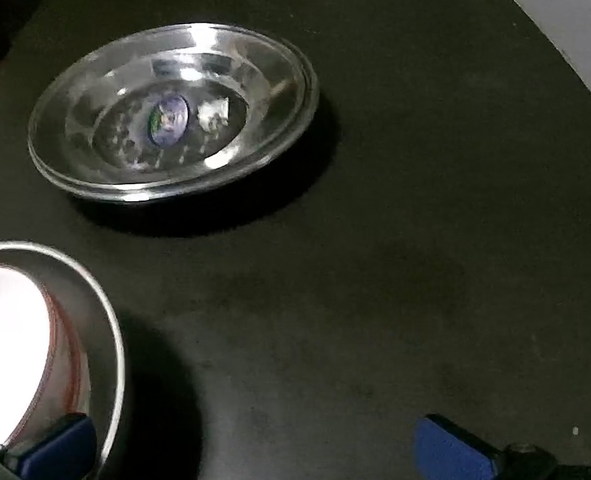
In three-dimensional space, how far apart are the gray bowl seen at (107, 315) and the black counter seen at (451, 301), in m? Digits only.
0.154

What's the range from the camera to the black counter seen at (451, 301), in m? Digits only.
0.229

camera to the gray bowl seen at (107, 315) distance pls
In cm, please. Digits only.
15.7

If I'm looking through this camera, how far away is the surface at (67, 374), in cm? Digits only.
14.1

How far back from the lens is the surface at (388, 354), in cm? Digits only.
21.2

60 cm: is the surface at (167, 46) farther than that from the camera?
No

